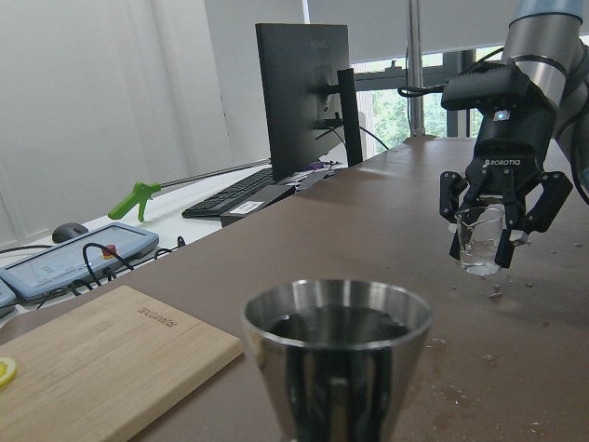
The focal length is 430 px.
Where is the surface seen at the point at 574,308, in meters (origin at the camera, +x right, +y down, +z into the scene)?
(0.285, 0.089, 0.437)

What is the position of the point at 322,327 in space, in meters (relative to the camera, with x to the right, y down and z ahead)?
(0.010, 0.039, 0.157)

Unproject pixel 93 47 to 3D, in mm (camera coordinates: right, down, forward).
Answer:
(-1130, -974, 2437)

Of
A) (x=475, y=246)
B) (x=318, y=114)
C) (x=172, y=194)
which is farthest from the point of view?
(x=172, y=194)

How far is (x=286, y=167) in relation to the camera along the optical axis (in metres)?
0.958

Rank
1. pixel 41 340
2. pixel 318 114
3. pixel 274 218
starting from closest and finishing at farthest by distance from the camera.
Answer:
pixel 41 340
pixel 274 218
pixel 318 114

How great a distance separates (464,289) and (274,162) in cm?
52.7

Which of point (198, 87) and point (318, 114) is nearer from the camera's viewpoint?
point (318, 114)

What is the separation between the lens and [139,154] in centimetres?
272.8

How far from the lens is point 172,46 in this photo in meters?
2.366

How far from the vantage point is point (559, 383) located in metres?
0.349

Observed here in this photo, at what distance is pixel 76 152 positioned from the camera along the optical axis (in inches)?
96.12

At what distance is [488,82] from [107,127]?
8.302 ft

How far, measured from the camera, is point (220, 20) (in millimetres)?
2234

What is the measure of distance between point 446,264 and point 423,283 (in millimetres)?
56

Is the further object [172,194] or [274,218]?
[172,194]

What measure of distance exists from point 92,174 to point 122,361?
2.361m

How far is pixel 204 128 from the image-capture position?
245.0 cm

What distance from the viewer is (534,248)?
566 millimetres

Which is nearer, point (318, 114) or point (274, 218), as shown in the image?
point (274, 218)

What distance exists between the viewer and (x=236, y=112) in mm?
2386

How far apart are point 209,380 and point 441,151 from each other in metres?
0.915

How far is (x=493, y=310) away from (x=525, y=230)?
3.55 inches
